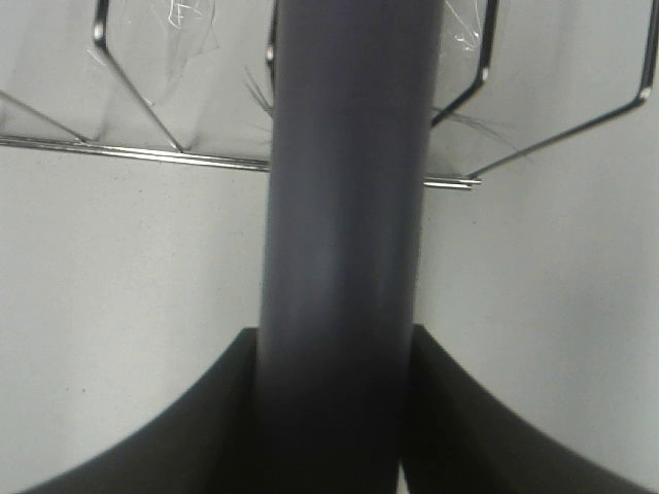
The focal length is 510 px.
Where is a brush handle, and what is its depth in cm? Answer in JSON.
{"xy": [345, 206], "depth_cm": 10.3}
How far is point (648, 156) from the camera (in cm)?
21.7
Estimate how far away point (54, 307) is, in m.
0.202
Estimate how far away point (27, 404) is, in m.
0.201
